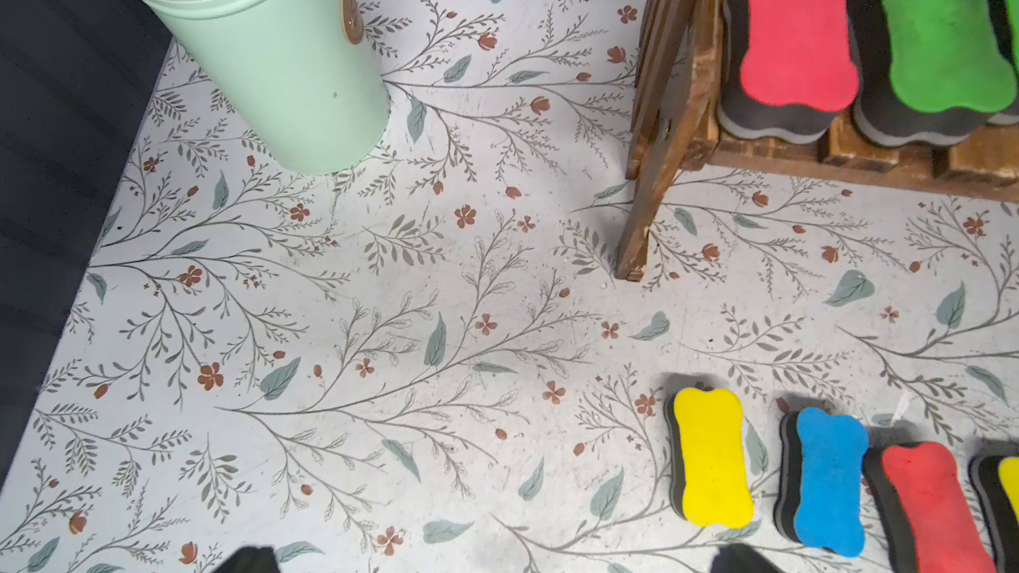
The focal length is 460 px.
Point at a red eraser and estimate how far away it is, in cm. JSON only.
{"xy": [796, 66], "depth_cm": 15.5}
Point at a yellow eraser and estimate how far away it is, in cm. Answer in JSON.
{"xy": [709, 412], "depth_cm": 26.8}
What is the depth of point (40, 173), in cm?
34.7
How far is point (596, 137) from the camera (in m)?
0.349
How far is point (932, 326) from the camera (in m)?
0.290
